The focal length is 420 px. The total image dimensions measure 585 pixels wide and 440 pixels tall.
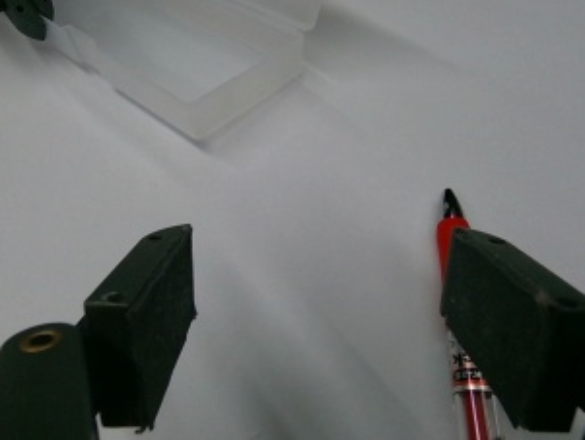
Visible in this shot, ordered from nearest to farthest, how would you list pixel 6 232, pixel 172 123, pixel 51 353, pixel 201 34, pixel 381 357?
1. pixel 51 353
2. pixel 381 357
3. pixel 6 232
4. pixel 172 123
5. pixel 201 34

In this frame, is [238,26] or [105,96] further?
[238,26]

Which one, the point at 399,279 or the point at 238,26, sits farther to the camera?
the point at 238,26

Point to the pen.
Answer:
(446,236)

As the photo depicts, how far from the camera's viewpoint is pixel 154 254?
0.270 ft

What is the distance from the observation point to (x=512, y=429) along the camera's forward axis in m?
0.116

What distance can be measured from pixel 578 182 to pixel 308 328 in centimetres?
12.1

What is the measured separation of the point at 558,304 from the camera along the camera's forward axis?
65 millimetres

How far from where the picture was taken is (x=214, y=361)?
129 mm

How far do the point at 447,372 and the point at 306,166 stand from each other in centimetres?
9.3

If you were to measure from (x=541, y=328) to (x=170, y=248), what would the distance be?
0.067 m

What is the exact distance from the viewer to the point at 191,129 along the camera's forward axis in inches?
7.22

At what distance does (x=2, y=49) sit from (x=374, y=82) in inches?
8.42

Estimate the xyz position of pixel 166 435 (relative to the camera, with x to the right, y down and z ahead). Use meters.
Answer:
(-0.036, 0.061, 0.117)

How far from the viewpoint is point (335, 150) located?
18.1 cm

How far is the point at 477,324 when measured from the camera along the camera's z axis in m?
0.085

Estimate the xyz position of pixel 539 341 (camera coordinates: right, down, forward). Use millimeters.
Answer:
(39, 19, 67)

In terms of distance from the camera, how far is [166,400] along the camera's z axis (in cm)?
12.3
